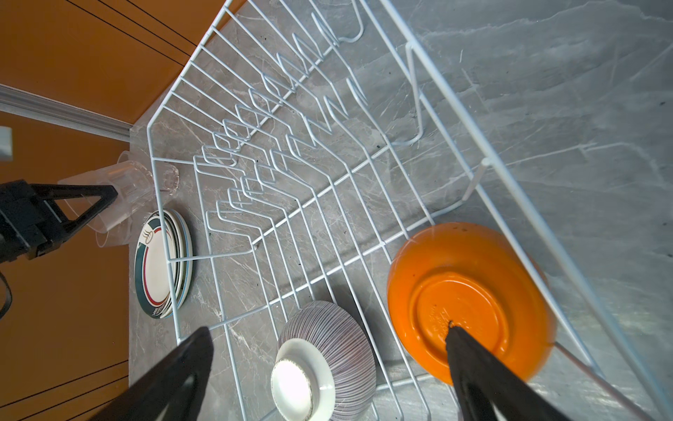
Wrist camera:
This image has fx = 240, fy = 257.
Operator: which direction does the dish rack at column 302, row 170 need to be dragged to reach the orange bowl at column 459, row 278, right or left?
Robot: right
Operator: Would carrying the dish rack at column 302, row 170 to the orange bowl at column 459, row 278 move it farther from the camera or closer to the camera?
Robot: closer
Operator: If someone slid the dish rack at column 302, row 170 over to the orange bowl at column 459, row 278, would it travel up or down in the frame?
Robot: down
